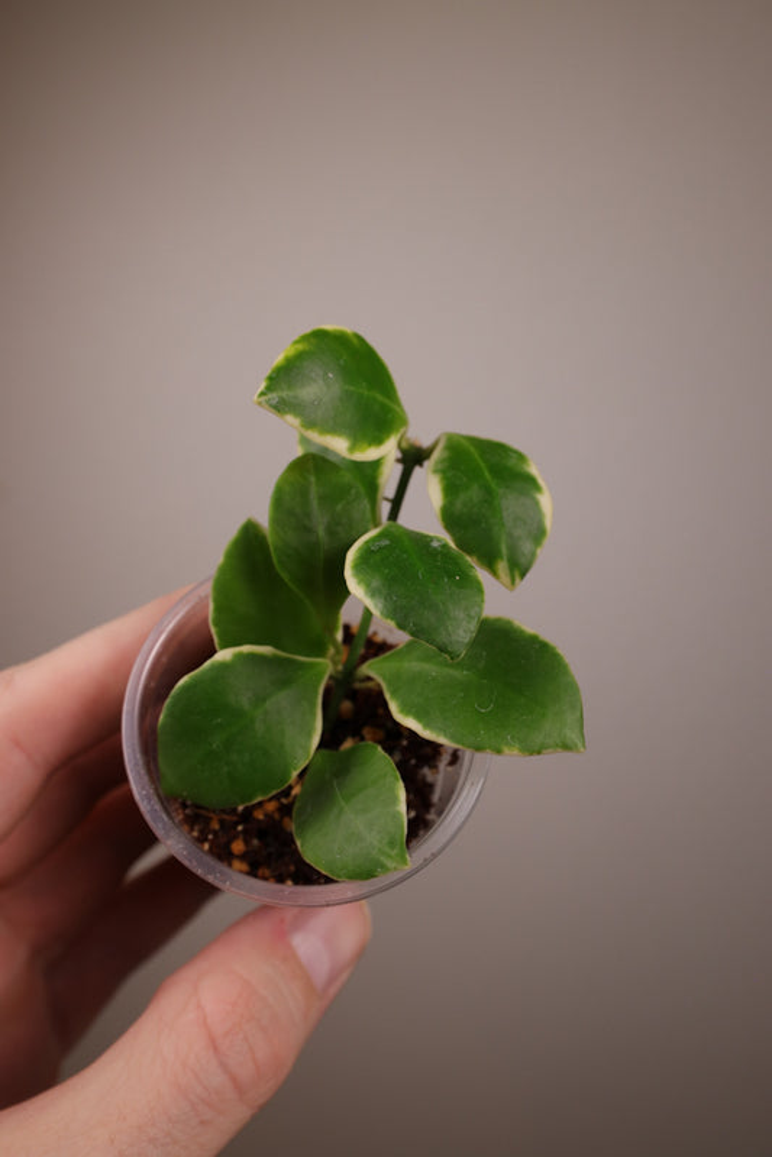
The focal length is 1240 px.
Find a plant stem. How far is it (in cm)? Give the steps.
Position in the image: (365, 619)
Edges: (328, 726), (414, 445)
Span in the image = √((414 − 328)² + (726 − 445)²) = 294 px
Real span ≈ 4.5 cm
Distance from the camera = focal length × real span / span in the image = 1240 × 4.5 / 294 = 19.0 cm
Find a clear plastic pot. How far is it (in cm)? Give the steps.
Position in the image: (141, 765)
Edges: (126, 692), (419, 869)
Span in the image = √((419 − 126)² + (869 − 692)²) = 342 px
Real span ≈ 6.0 cm
Distance from the camera = focal length × real span / span in the image = 1240 × 6.0 / 342 = 21.8 cm
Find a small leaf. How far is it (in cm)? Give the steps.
Position in the image: (487, 691)
Edges: (362, 671), (580, 705)
Span in the image = √((580 − 362)² + (705 − 671)²) = 221 px
Real span ≈ 3.3 cm
Distance from the camera = focal length × real span / span in the image = 1240 × 3.3 / 221 = 18.5 cm
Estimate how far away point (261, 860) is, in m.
0.212
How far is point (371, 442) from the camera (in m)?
0.172
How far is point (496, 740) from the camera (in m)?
0.180
